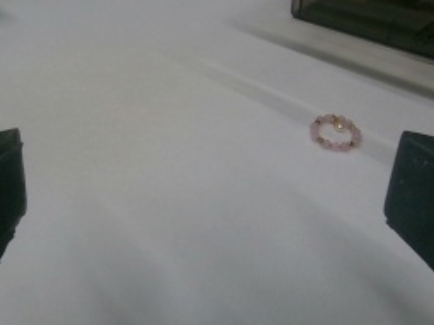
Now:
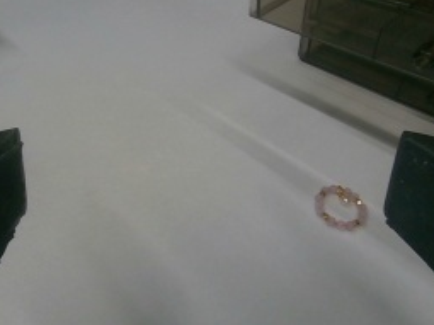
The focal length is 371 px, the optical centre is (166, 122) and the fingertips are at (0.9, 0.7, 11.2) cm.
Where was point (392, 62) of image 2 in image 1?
out of view
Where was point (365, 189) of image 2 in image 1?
[358, 116]
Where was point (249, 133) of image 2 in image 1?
[245, 78]
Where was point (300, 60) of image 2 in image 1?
[293, 18]
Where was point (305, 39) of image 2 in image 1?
out of view
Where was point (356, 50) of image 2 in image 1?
out of view
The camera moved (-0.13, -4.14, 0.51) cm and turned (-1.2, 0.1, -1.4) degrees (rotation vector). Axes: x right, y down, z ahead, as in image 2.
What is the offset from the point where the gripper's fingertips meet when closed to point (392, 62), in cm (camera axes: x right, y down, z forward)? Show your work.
In image 1: out of view, so can't triangulate
Depth ≈ 17.6 cm
Right of the camera = (x − centre x) × depth ÷ focal length = (392 − 166) × 17.6 ÷ 371 = 10.7 cm
Down from the camera = (y − centre y) × depth ÷ focal length = (62 − 122) × 17.6 ÷ 371 = -2.8 cm
From the fingertips = (right, down, depth) − fingertips = (10.7, -2.8, 17.6) − (0.9, 0.7, 11.2) = (9.8, -3.5, 6.4) cm
Would closing now pinch that exact spot? no
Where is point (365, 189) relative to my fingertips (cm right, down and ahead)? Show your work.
In image 1: (358, 116)
Lens distortion: small
With the camera's turn undone = (358, 116) rotated by (1.2, -0.1, 1.4) degrees = (357, 113)
Disparity in y = 113 − 189 = -76 px
Pixels from centre = 113 − 122 = -9 px
Depth = (focal length × move down − pixels from centre × move ahead) ÷ disparity = (371 × (-4.14) − (-9) × 0.51) ÷ (-76) = (-1535.94 − (-4.59)) ÷ (-76) = -1531.35 ÷ (-76) = 20.1 cm
Right of the camera = (x − centre x) × depth ÷ focal length = (365 − 166) × 20.1 ÷ 371 = 10.8 cm
Down from the camera = (y − centre y) × depth ÷ focal length = (189 − 122) × 20.1 ÷ 371 = 3.6 cm
From the fingertips = (right, down, depth) − fingertips = (10.8, 3.6, 20.1) − (0.9, 0.7, 11.2) = (9.9, 2.9, 8.9) cm
Would closing now pinch that exact spot? no
